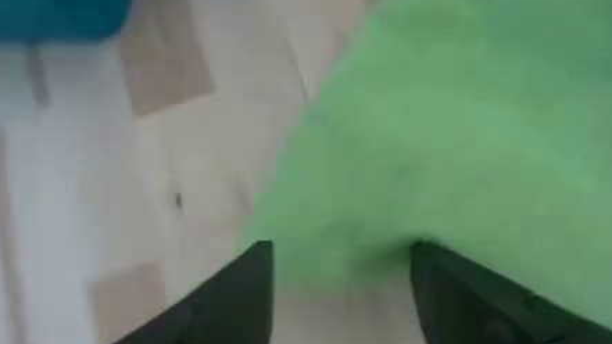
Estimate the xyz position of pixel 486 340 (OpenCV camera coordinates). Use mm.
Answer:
(29, 27, 72)

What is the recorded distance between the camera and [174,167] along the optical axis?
228 millimetres

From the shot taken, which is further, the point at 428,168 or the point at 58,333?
the point at 58,333

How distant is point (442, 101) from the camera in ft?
0.58

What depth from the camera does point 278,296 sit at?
0.680 ft

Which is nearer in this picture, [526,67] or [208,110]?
[526,67]

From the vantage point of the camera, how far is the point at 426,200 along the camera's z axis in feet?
0.54

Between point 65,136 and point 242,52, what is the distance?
105 mm

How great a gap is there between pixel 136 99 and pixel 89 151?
0.122ft

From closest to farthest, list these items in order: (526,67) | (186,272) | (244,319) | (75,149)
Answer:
1. (244,319)
2. (526,67)
3. (186,272)
4. (75,149)

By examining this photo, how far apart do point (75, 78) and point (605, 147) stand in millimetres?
256

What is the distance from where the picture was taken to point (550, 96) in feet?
0.58

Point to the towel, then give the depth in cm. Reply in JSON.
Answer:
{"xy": [507, 107], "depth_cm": 17.4}

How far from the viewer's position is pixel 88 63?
24.8cm

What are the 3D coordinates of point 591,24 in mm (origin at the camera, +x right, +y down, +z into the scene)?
(117, -61, 185)

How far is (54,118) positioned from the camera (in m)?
0.24

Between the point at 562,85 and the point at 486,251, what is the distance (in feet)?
0.25

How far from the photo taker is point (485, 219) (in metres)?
0.16
